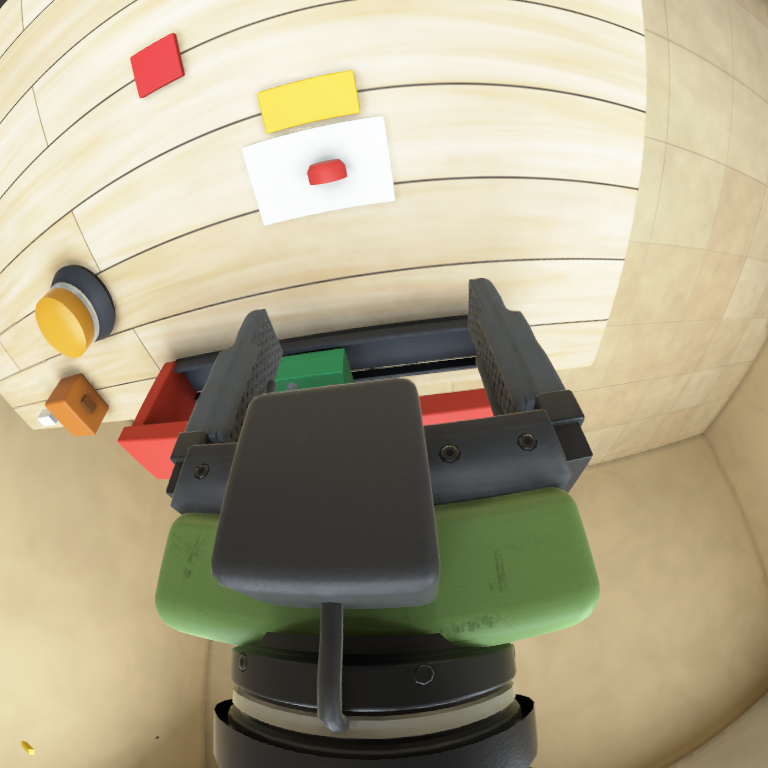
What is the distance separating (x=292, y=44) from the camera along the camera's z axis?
0.18m

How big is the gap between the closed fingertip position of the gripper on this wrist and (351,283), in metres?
0.23

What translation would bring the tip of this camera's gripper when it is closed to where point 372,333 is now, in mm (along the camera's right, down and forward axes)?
(-6, -28, 235)

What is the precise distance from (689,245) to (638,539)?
2.06 meters

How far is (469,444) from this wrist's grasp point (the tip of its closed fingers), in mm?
99

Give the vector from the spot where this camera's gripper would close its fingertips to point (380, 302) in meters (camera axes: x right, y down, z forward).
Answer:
(0.003, -0.065, 0.234)

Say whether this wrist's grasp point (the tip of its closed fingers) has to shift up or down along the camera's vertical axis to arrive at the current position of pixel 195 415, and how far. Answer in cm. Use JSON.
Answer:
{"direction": "down", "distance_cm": 4.3}

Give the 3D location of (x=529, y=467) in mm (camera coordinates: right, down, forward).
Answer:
(31, 18, 64)

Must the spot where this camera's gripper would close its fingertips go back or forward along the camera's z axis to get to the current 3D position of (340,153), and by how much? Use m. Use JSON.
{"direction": "forward", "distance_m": 0.105}

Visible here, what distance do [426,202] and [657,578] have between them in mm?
2825

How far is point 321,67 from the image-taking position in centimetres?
19.7

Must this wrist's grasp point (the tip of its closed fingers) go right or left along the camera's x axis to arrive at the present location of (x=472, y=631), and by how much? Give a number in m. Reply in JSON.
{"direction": "right", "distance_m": 0.022}

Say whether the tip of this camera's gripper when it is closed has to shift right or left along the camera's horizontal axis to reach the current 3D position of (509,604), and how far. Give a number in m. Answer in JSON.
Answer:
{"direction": "right", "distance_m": 0.028}

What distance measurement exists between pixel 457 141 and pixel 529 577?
0.34 meters

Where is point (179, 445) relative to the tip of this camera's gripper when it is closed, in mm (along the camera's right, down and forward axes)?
(-58, 52, -63)

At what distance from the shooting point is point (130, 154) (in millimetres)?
222

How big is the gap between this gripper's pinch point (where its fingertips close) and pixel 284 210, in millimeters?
225

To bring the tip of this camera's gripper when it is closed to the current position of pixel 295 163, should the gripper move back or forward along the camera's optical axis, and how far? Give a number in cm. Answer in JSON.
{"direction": "forward", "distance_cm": 10.9}

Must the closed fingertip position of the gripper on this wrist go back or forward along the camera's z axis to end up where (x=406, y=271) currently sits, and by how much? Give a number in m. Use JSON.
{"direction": "forward", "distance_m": 0.205}

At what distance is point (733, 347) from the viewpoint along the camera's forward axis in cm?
141.8
